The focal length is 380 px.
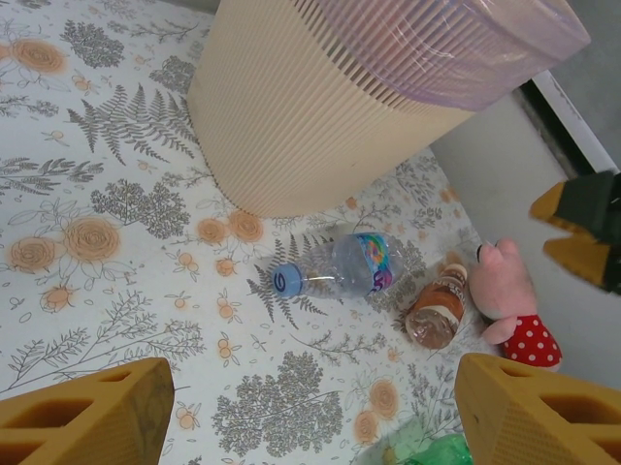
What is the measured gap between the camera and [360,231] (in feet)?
1.676

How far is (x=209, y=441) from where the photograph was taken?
11.57 inches

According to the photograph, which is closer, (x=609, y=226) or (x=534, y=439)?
(x=534, y=439)

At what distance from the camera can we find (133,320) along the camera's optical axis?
30.3cm

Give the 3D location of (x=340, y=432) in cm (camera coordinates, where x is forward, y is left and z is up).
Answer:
(36.0, -3.2, -19.0)

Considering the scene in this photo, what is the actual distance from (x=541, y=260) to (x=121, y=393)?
841mm

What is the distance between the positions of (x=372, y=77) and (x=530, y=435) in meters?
0.240

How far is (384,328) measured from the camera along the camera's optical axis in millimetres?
456

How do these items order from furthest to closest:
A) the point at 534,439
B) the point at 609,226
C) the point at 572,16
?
1. the point at 572,16
2. the point at 609,226
3. the point at 534,439

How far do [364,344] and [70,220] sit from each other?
0.314 metres

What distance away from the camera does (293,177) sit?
1.175 feet

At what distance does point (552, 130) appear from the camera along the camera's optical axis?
0.700 meters

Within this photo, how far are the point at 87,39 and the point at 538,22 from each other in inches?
16.33

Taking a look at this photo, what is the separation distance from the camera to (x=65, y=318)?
10.90 inches

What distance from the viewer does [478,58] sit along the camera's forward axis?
243 millimetres

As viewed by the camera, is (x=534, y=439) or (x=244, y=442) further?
(x=244, y=442)

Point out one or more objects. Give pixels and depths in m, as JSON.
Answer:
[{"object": "blue cap", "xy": [287, 280], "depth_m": 0.361}, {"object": "bin", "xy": [321, 107], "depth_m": 0.291}, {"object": "pink plush", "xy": [505, 291], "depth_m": 0.532}]

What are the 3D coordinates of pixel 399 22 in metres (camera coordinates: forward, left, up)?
(0.228, -0.056, 0.127)
